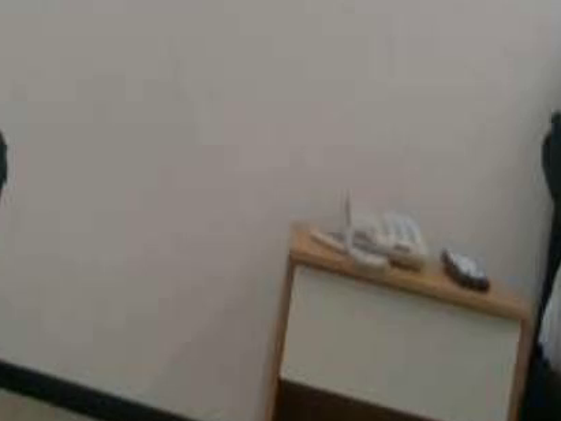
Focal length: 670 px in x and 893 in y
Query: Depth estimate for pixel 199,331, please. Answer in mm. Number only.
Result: 1469
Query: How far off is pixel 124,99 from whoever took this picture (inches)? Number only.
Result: 56.4
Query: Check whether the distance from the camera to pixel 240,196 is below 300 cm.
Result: yes
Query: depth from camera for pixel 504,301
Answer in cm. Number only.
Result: 109.2
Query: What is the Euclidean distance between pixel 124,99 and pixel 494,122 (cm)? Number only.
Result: 78.6
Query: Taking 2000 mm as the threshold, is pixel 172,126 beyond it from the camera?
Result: no
